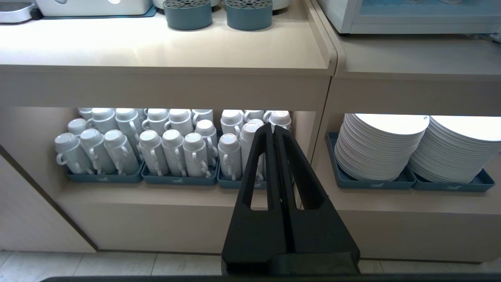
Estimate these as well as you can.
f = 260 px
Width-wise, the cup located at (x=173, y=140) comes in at 66 millimeters.
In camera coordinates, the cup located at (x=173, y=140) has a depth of 832 millimeters.
